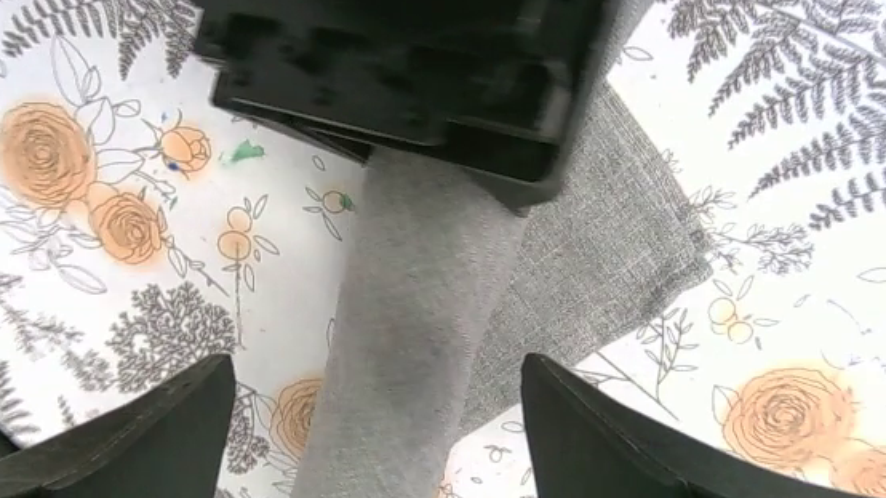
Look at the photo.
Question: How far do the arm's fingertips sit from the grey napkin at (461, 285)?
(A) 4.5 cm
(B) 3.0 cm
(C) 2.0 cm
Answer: (A)

